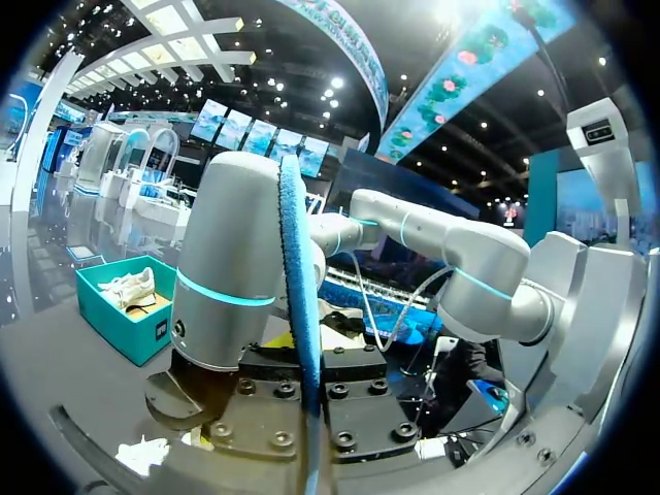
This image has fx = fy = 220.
Question: How much farther from the viewer is point [431, 126] than point [497, 287]? Round it.
Answer: 3.6 metres

Question: How far apart, point to point, are point [427, 336] and point [431, 126]? Round it.
Answer: 4.2 metres

Question: Estimate the distance between the camera and point [420, 351]. Round it.
Answer: 2.2 metres

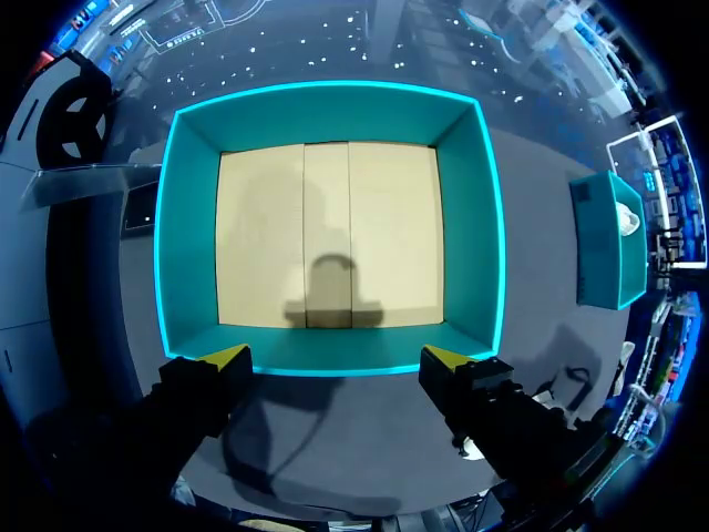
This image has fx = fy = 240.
Question: How far apart, point to point, are point [280, 73] and point [326, 207]? Round it.
Answer: 0.3 metres

Question: Estimate the distance between the camera and point [341, 122]. Round it.
Answer: 0.3 metres

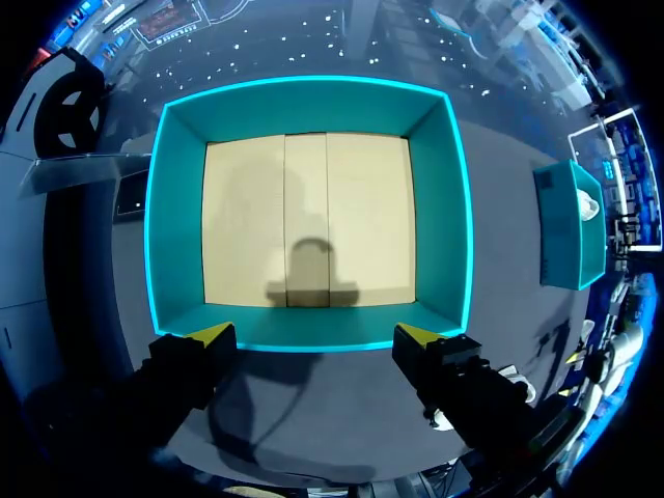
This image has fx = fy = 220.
Question: How far apart, point to point, are point [190, 219] and point [246, 210]? Round it.
Answer: 0.1 metres

Question: Estimate the distance between the camera and point [246, 210]. Round it.
Answer: 0.3 metres

